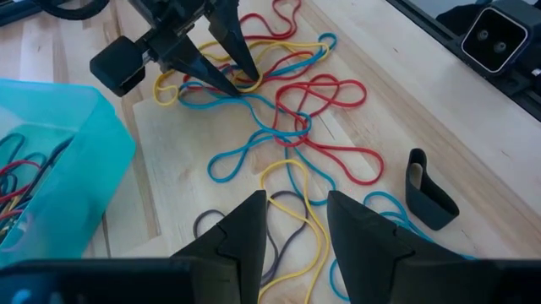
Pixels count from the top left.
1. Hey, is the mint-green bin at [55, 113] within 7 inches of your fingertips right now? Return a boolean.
false
